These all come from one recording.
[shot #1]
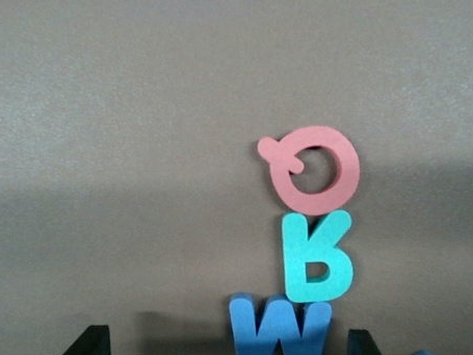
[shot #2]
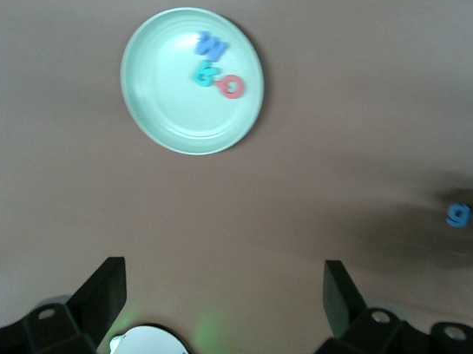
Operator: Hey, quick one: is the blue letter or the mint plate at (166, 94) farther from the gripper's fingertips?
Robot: The blue letter
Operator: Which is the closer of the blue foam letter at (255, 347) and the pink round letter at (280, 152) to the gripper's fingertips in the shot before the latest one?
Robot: The blue foam letter
